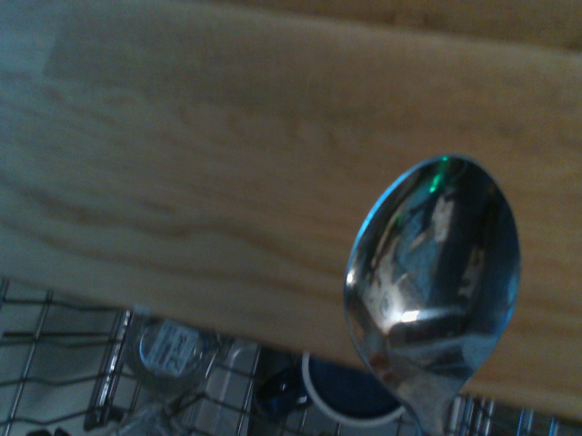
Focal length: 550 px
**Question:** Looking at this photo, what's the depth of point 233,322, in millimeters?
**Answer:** 216 millimeters

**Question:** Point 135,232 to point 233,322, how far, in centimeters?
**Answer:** 5.7 centimeters

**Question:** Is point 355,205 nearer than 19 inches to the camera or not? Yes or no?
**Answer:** yes

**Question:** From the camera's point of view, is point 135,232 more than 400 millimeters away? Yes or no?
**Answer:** no

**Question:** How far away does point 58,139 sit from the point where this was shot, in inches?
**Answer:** 9.6 inches

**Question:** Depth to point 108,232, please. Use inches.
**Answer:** 9.1 inches

